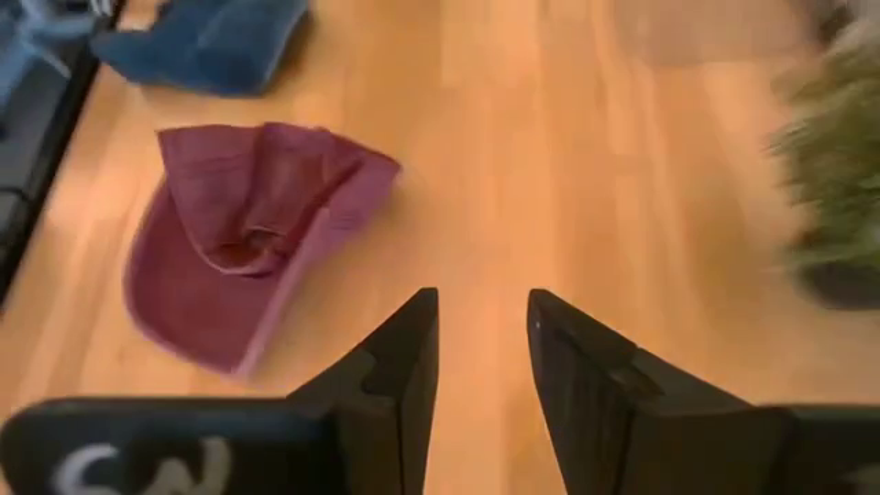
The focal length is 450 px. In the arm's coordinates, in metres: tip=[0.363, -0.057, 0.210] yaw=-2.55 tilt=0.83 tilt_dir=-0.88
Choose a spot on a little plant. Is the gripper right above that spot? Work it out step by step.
Little plant: pixel (839, 164)
Where the gripper would land: (489, 419)
Error right in the picture: about 0.172 m
Error up in the picture: about 0.098 m
Picture right, in the arm's axes = (cos(yaw), sin(yaw)) = (cos(-2.55), sin(-2.55)) = (-0.830, -0.558)
Picture up, in the arm's axes = (-sin(yaw), cos(yaw)) = (0.558, -0.830)
Move = error right * picture right + error up * picture up = 0.172 * (-0.830, -0.558) + 0.098 * (0.558, -0.830) = (-0.088, -0.177) m
Target = tip + move = (0.363, -0.057) + (-0.088, -0.177) = (0.275, -0.234) m
Length of the move = sqrt((-0.088)^2 + (-0.177)^2) = 0.198 m
Lined up (within 0.02 m)? 0.198 >= 0.02, so no
